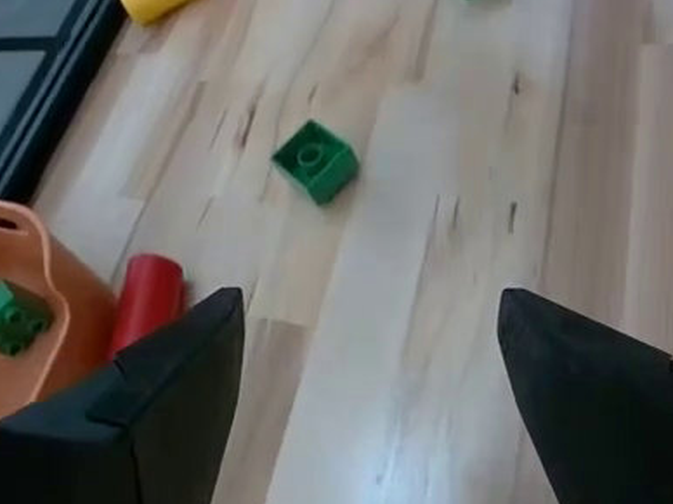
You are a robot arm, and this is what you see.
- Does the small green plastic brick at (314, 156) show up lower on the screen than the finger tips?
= No
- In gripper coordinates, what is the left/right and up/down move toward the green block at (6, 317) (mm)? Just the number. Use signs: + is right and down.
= (-178, 92)
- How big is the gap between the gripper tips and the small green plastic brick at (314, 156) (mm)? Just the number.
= 200
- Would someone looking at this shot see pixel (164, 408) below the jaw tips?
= Yes
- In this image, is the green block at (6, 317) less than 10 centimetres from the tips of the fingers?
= No
